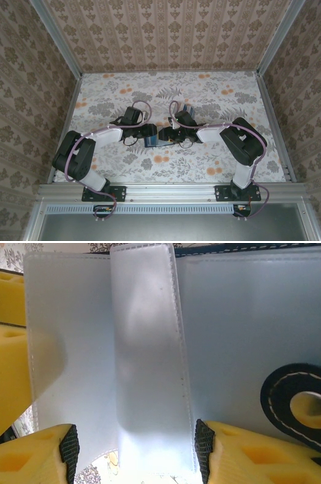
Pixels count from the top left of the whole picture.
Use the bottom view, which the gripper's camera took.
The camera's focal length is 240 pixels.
(1) Where is the raised sleeve at (148, 336) left-right relative to the gripper fingers, and how far? (in cm)
Solution: 0.5cm right
(2) Going 5cm along the direction the fingers point: short of the raised sleeve at (148, 336) still?
A. No
B. Yes
Solution: A. No
